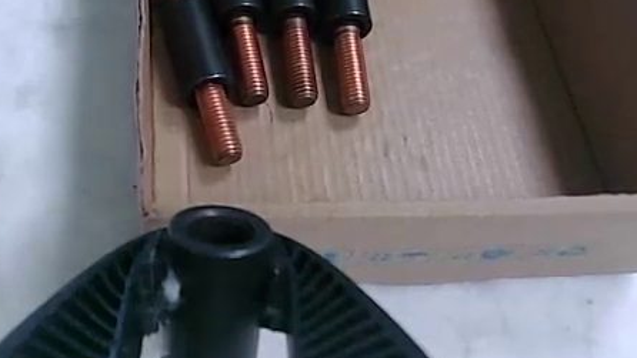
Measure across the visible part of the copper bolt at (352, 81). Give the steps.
Physical span: about 3.1 cm
Endpoints: (347, 26), (356, 115)
Apparent span = sqrt((356 - 347)^2 + (115 - 26)^2) = 89 px
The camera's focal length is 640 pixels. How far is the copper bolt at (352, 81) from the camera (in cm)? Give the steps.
Distance from the camera = focal length * physical span / apparent span = 640 * 3.1 / 89 = 22.3 cm
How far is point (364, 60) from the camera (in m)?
0.22
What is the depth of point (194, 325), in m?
0.12
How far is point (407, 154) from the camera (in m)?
0.21
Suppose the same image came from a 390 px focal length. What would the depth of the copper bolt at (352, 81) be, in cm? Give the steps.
Distance from the camera = focal length * physical span / apparent span = 390 * 3.1 / 89 = 13.6 cm
